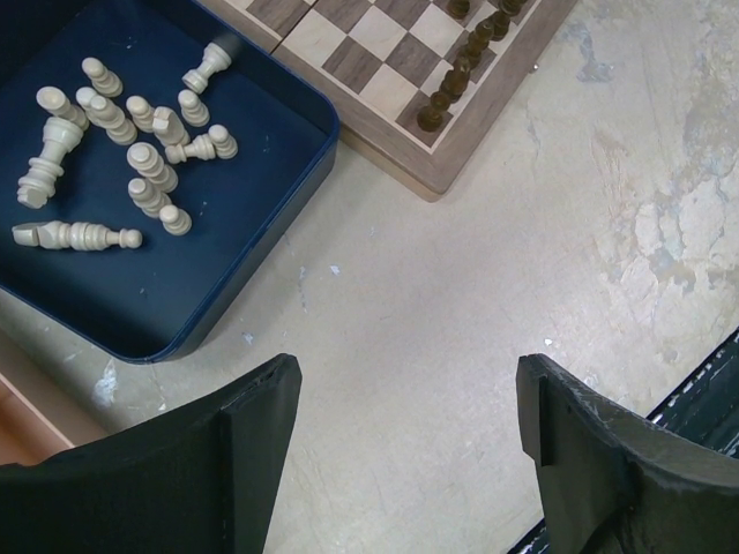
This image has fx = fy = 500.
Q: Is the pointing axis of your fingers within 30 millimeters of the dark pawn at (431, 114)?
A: nope
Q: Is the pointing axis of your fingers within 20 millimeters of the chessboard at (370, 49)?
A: nope
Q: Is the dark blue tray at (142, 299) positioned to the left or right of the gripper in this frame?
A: left
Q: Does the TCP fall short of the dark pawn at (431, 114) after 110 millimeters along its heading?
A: yep
